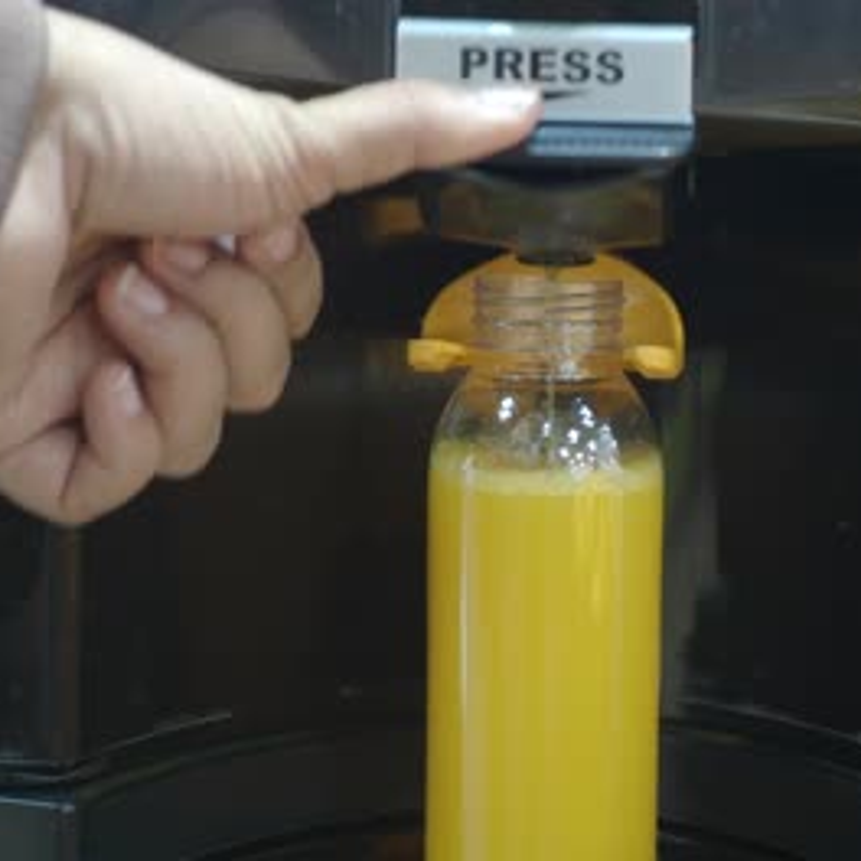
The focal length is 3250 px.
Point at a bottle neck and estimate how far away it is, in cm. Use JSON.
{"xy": [549, 327], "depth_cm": 83.6}
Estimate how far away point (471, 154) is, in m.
0.704
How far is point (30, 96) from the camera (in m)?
0.686
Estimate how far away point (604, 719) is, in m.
0.836
